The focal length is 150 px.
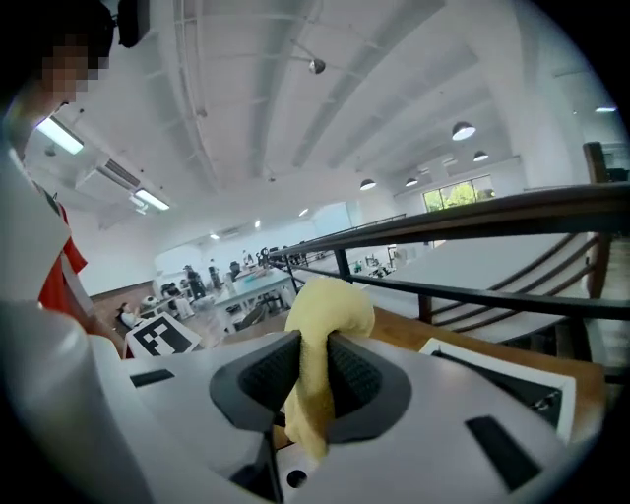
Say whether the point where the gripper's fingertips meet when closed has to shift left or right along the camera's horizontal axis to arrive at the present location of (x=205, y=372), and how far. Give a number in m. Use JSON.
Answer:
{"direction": "left", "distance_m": 0.035}

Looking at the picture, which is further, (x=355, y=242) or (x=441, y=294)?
(x=355, y=242)

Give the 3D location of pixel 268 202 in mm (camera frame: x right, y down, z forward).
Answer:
(-1524, -1788, 4645)

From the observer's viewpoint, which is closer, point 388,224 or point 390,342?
point 390,342

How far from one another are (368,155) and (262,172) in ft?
11.867

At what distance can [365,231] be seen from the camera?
0.543 meters

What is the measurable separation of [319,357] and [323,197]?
5.552 meters

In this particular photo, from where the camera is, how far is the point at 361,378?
0.204 ft

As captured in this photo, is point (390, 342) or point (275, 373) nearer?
point (275, 373)

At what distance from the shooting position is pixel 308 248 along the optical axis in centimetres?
110.6

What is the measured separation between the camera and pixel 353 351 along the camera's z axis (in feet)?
0.239

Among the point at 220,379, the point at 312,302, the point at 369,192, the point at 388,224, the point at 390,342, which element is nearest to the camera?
the point at 220,379

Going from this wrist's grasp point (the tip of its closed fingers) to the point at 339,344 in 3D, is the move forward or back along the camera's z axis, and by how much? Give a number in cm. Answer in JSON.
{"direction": "back", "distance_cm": 1.9}

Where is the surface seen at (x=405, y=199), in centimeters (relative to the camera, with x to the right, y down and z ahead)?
(401.2, -250.5, 570.8)

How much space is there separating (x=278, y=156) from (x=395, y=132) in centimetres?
345.9

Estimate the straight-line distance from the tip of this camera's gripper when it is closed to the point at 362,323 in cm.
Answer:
4.8

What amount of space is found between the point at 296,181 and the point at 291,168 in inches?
18.47

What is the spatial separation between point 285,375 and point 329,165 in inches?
230.49

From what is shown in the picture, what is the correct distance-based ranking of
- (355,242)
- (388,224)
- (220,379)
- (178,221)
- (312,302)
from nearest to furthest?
(220,379), (312,302), (388,224), (355,242), (178,221)

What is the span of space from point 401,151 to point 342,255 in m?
5.610

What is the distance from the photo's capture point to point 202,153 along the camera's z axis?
89.29 inches

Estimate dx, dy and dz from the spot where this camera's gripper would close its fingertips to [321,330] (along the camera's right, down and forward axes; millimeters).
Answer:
(12, 0, -7)

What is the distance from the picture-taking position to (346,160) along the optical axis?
4.621 meters

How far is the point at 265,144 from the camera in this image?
2956 mm

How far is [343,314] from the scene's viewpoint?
109 millimetres

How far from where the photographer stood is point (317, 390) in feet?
0.289

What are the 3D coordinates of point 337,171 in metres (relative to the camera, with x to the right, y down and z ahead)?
(0.867, -3.178, 5.106)
